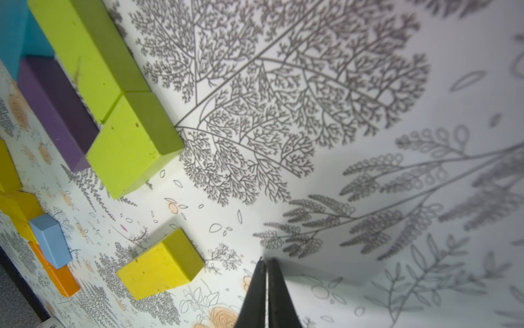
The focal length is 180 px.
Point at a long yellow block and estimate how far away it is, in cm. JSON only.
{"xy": [160, 265], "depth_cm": 11.7}
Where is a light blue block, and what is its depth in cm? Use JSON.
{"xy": [51, 241], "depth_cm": 21.3}
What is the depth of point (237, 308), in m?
0.122
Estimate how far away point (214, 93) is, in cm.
7.8
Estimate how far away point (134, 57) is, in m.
0.089
